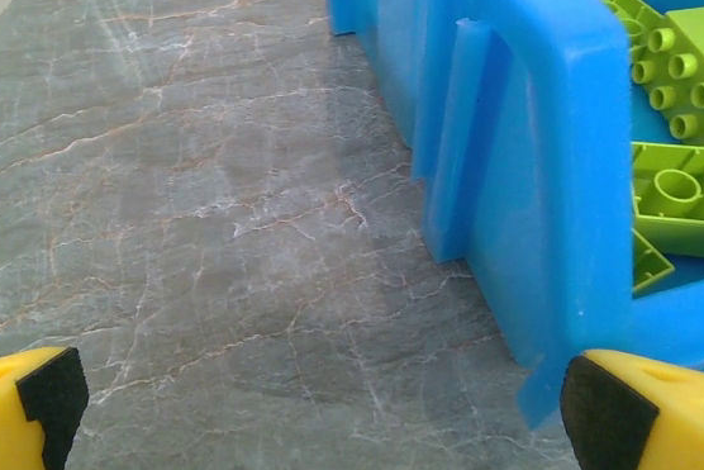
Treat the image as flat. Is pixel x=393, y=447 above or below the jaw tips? Below
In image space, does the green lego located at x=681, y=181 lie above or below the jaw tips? Above
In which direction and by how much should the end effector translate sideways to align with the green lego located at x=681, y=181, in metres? 0.112 metres to the right
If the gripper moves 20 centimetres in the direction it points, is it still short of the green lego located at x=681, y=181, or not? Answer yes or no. No
